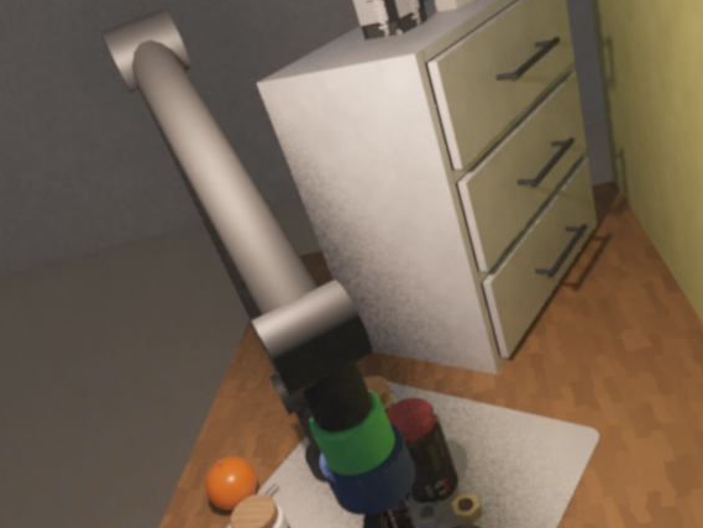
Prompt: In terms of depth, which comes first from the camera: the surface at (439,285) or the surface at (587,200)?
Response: surface at (439,285)

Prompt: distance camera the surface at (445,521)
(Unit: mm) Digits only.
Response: 786

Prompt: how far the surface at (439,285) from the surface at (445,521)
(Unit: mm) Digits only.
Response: 344

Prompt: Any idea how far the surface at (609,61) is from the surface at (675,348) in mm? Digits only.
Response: 594

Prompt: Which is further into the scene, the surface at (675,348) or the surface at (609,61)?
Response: surface at (609,61)

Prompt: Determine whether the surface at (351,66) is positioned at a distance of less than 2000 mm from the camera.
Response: Yes

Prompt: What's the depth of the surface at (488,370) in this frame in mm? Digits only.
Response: 1003

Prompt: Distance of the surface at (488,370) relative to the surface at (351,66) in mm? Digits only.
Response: 510

